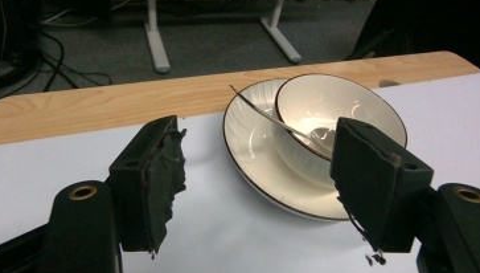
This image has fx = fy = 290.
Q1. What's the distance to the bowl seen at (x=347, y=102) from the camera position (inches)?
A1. 11.3 inches.

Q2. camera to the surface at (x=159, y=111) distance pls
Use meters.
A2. Maybe 0.342 meters.

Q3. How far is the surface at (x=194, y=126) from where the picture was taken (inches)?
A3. It's about 12.2 inches away.

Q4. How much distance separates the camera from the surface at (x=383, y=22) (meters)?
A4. Estimated at 1.411 meters.

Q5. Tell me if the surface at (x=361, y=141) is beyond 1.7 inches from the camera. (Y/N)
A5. Y

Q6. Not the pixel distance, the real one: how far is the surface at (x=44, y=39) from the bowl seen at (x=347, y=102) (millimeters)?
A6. approx 1620 millimeters

